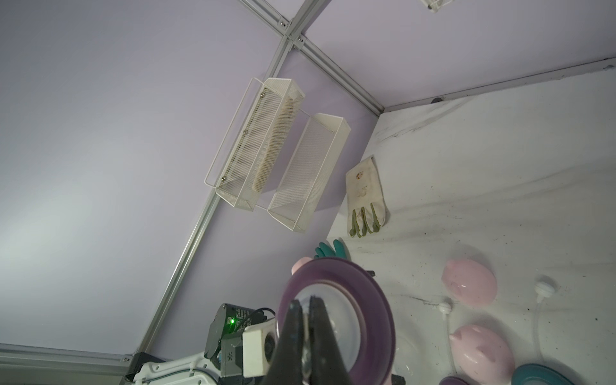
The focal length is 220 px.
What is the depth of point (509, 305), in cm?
31.9
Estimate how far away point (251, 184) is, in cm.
54.0
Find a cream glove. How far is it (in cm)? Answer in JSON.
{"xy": [364, 193], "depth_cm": 67.1}
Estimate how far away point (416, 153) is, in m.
0.57
